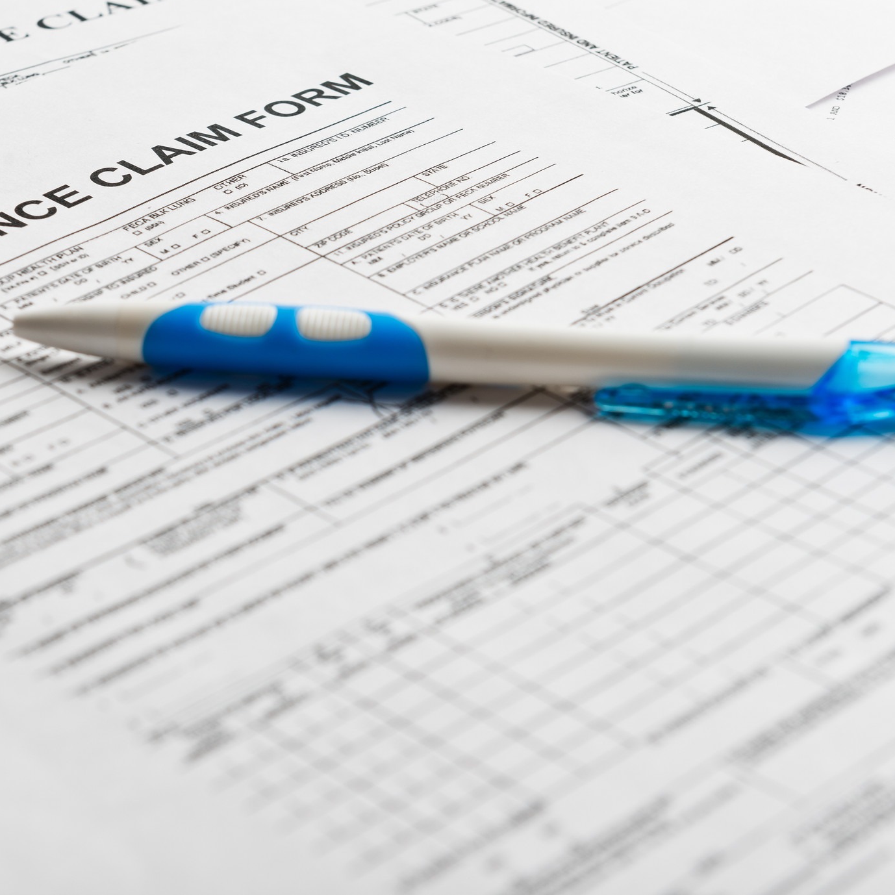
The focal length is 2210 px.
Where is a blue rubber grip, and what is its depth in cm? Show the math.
Location: (286, 348)
Opposite edges: (143, 341), (426, 358)
Size in pixels = √((426 − 143)² + (358 − 341)²) = 284 px
Physical size ≈ 3.9 cm
Depth = focal length × physical size / size in pixels = 2210 × 3.9 / 284 = 30.3 cm
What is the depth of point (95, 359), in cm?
30.9
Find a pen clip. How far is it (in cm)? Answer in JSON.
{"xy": [807, 410], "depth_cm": 29.7}
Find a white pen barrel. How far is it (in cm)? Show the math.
Location: (614, 358)
Opposite edges: (428, 351), (838, 358)
Size in pixels = √((838 − 428)² + (358 − 351)²) = 410 px
Physical size ≈ 5.5 cm
Depth = focal length × physical size / size in pixels = 2210 × 5.5 / 410 = 29.6 cm
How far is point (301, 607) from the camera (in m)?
0.271
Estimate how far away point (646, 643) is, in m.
0.266
